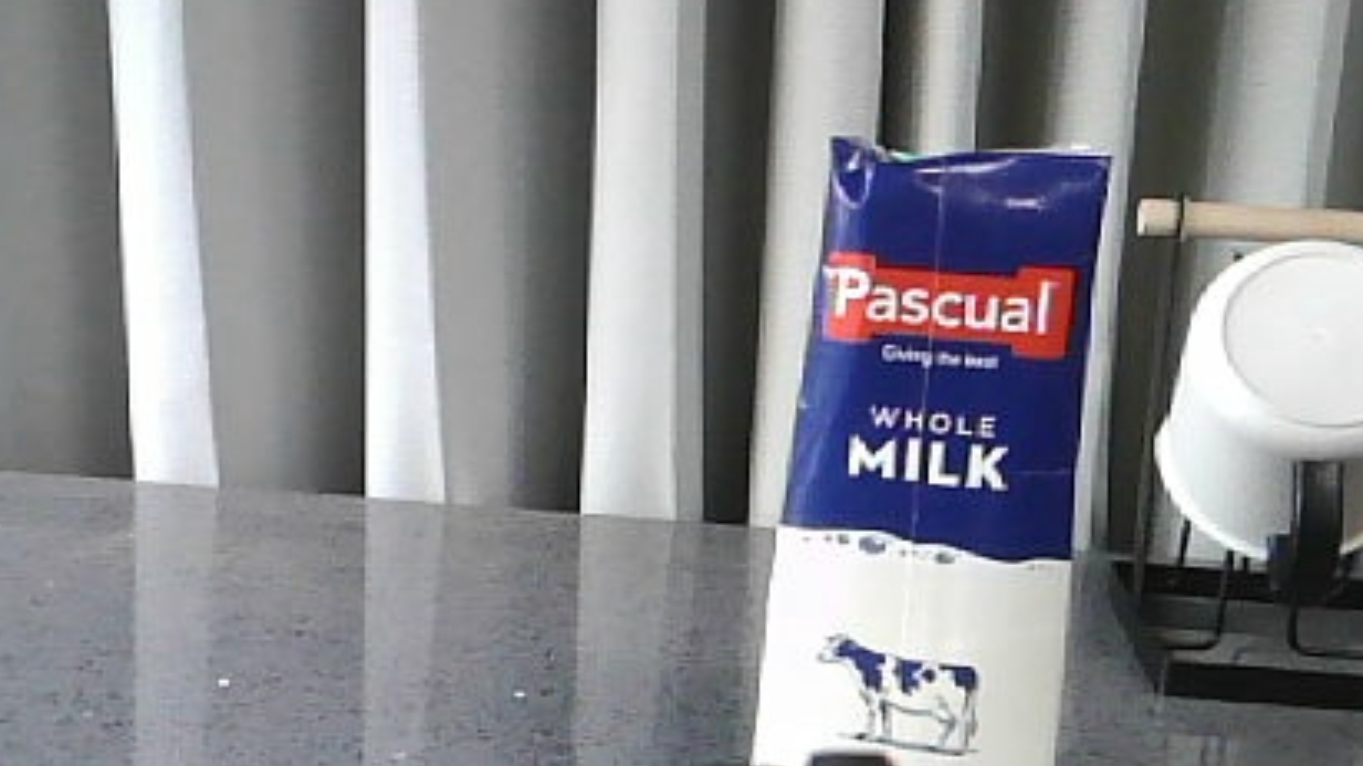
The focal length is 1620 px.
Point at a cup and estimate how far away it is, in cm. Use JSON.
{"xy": [1311, 379], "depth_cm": 55.2}
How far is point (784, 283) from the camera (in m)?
0.776
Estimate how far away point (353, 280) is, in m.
0.815
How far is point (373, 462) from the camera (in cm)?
80.7
